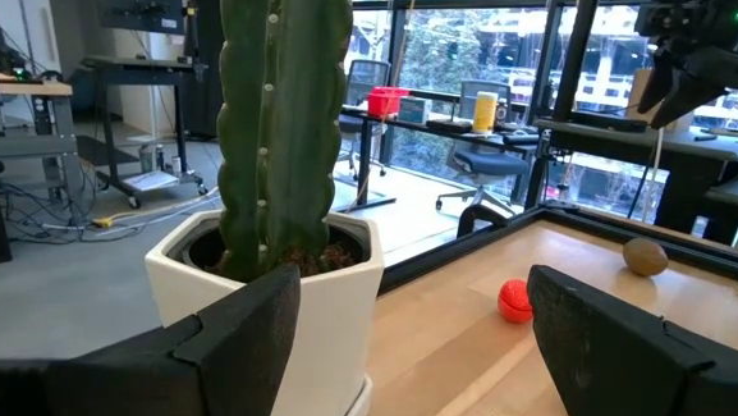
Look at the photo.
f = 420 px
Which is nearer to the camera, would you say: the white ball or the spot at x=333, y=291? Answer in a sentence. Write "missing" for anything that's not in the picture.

missing

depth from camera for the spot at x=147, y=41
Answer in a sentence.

Seen from the camera, the spot at x=147, y=41 lies at a depth of 3.53 m.

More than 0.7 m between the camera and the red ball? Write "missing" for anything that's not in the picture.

No

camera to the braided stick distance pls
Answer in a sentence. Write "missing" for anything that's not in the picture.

missing

